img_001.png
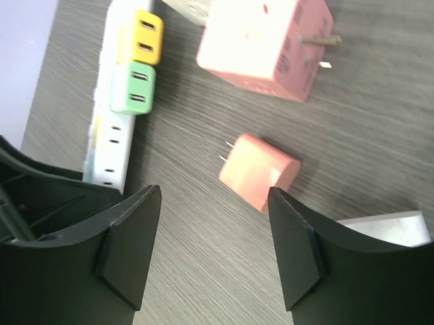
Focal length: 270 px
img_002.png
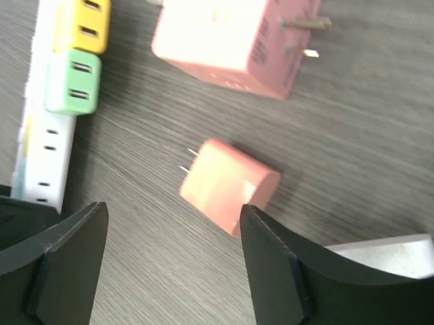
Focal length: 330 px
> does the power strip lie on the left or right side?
Left.
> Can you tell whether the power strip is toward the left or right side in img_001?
Left.
